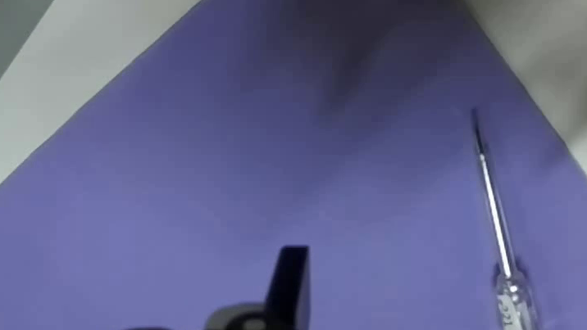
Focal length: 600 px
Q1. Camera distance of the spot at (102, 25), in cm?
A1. The camera is 24.0 cm from the spot at (102, 25).

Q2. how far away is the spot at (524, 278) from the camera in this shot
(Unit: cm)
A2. About 23.2 cm.

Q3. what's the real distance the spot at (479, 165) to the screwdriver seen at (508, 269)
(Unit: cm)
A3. About 4.5 cm apart.

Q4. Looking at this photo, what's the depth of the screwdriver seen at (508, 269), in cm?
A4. The screwdriver seen at (508, 269) sits about 23.1 cm away.

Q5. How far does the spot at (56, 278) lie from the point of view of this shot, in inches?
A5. Its depth is about 10.6 in.

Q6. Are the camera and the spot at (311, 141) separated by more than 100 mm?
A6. Yes.

